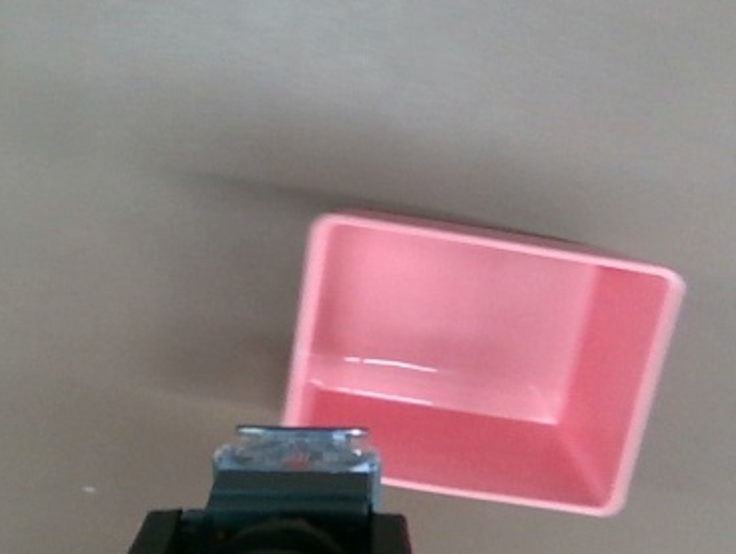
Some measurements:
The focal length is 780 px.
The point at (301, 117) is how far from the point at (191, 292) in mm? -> 99mm
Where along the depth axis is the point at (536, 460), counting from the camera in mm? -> 363mm
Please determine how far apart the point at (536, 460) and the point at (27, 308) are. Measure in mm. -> 255mm
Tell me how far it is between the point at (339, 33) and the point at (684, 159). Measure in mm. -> 169mm
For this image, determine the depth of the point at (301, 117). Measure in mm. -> 355mm
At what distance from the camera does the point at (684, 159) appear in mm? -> 365mm
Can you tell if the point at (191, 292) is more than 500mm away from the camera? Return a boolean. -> False
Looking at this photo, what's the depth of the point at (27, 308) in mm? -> 373mm
